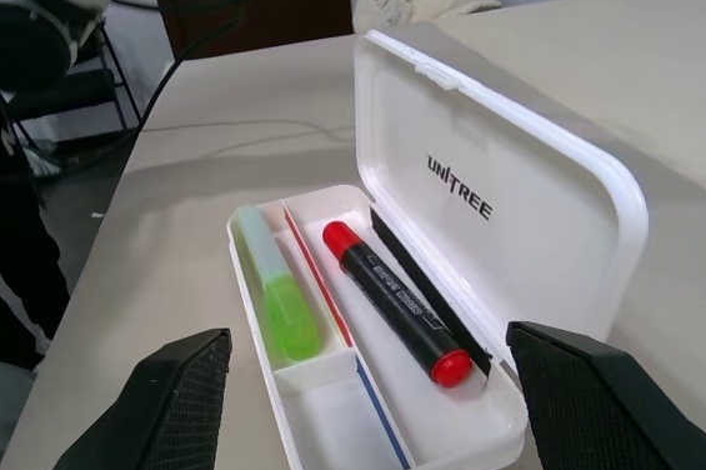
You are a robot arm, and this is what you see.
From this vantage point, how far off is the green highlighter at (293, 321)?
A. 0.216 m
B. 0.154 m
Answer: A
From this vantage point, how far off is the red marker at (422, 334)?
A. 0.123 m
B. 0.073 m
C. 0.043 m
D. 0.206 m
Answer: D
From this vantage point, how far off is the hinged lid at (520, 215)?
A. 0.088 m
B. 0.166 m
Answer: B
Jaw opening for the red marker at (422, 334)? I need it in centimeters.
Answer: 1.6 cm
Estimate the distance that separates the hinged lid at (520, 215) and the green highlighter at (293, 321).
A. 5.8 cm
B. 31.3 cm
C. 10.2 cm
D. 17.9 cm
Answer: C
